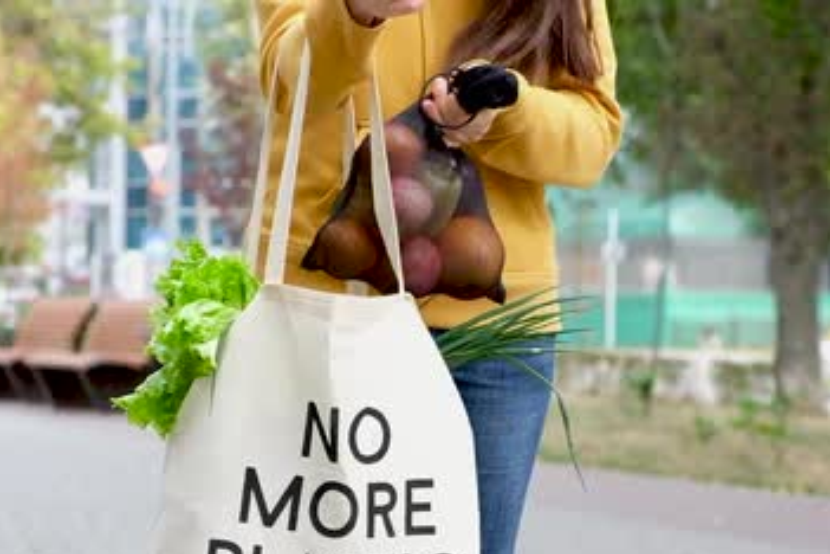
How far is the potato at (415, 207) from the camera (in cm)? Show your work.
Edges: (404, 176), (417, 235)
Physical size ~ 7.2 cm
Size in the image = sqrt((417 - 404)**2 + (235 - 176)**2) = 60 px
Focal length ~ 2780 px
Distance = focal length * physical size / size in the image = 2780 * 7.2 / 60 = 333.6 cm
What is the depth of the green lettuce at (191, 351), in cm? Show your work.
Edges: (224, 252), (131, 424)
Physical size ~ 23.1 cm
Size in the image = sqrt((224 - 131)**2 + (424 - 252)**2) = 196 px
Distance = focal length * physical size / size in the image = 2780 * 23.1 / 196 = 327.6 cm
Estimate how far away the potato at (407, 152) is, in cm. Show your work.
Edges: (395, 121), (395, 177)
Physical size ~ 6.8 cm
Size in the image = 177 - 121 = 56 px
Distance = focal length * physical size / size in the image = 2780 * 6.8 / 56 = 337.6 cm
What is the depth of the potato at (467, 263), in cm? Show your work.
Edges: (471, 215), (471, 299)
Physical size ~ 10.4 cm
Size in the image = 299 - 215 = 84 px
Distance = focal length * physical size / size in the image = 2780 * 10.4 / 84 = 344.2 cm
